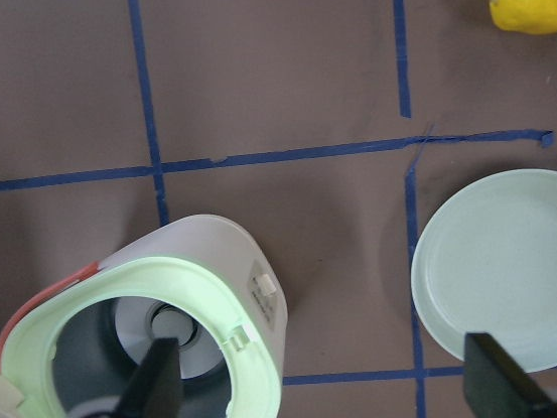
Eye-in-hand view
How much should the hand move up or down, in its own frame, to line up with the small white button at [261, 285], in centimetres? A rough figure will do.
down: 5
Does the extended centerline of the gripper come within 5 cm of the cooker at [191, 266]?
no
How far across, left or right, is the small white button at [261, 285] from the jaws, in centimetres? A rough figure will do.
left: 3
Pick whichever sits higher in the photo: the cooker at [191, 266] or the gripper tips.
the cooker at [191, 266]
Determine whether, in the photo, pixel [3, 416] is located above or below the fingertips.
below
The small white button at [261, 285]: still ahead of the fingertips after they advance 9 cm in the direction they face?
yes
